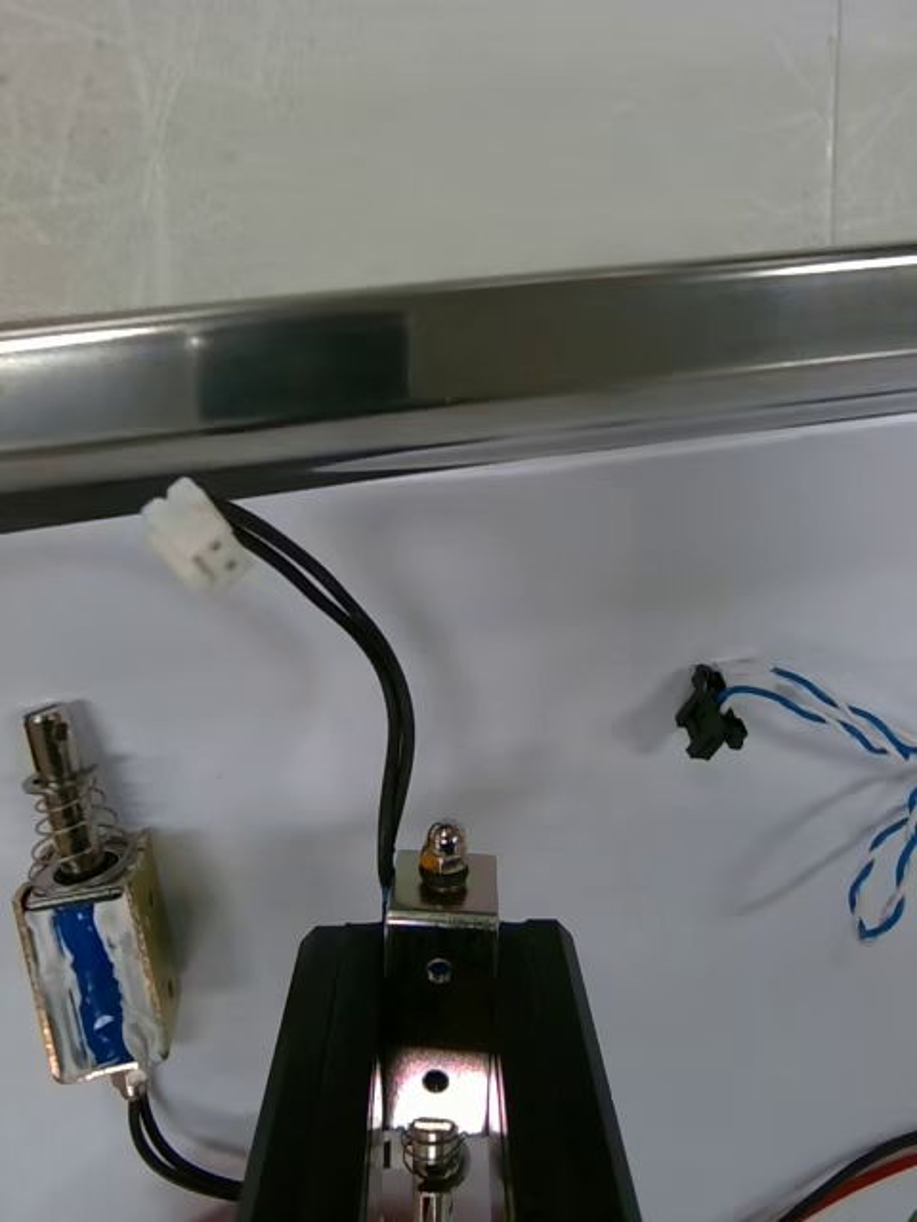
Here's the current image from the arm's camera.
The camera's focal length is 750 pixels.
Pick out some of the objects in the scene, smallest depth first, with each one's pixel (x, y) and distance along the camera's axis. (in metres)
metal solenoid: [90, 915], 0.100 m
blue and white wire: [742, 671], 0.123 m
blue and white wire: [858, 724], 0.130 m

